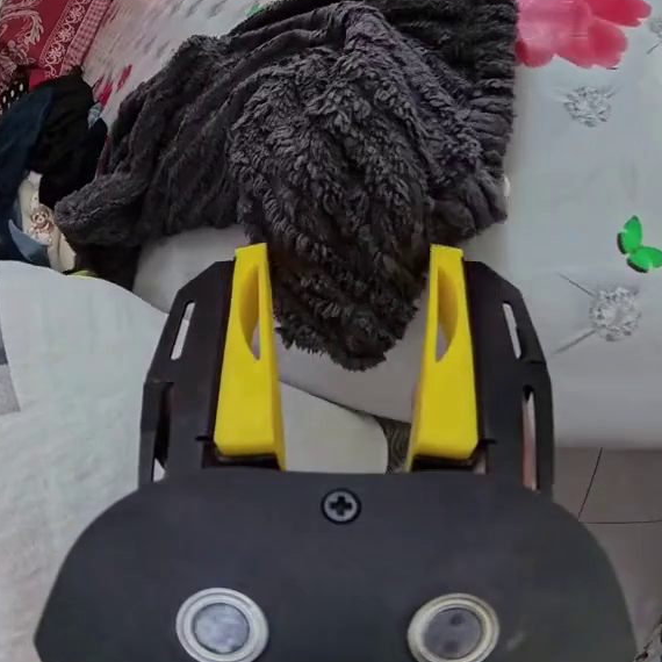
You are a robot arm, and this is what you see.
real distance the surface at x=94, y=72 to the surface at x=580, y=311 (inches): 64.6
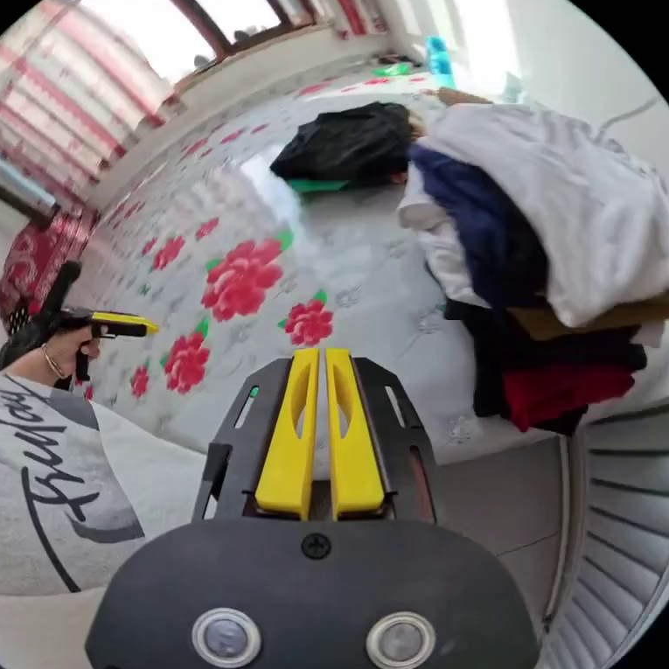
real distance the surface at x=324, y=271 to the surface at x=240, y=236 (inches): 11.3
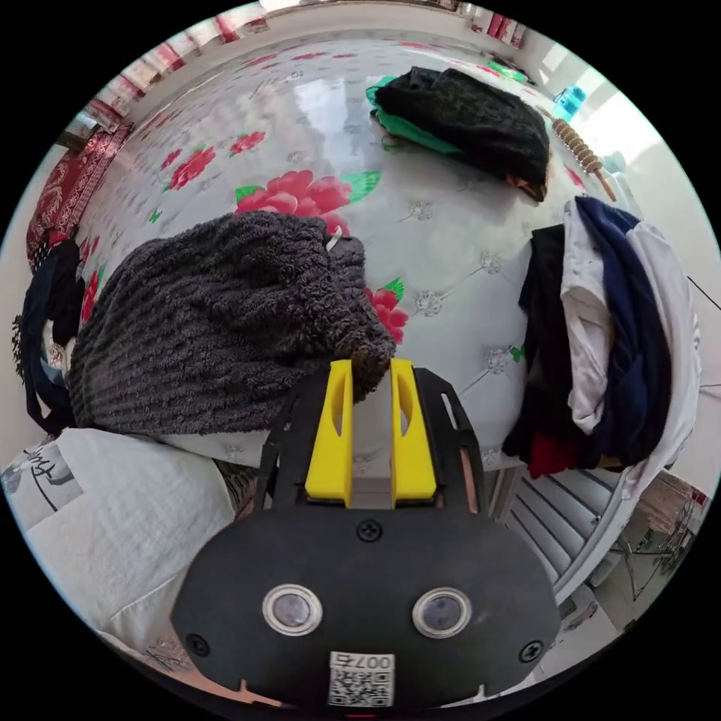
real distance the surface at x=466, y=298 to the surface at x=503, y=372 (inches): 4.7
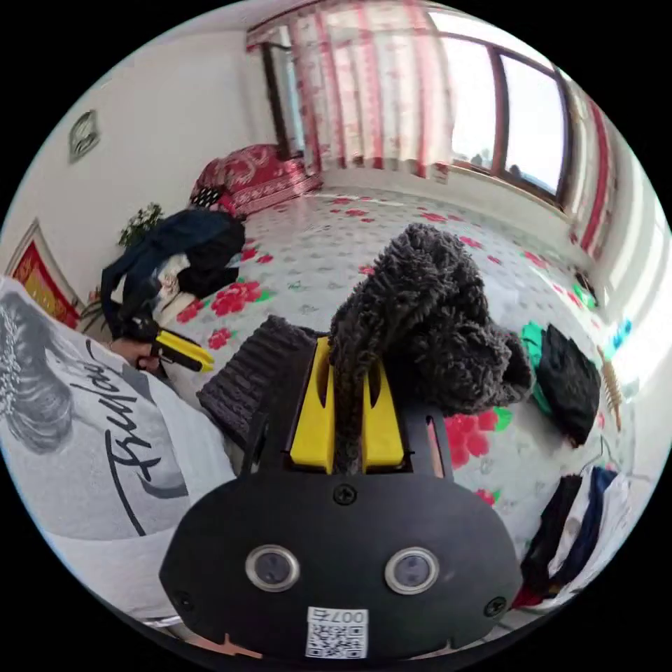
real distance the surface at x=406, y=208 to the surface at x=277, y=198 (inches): 48.4
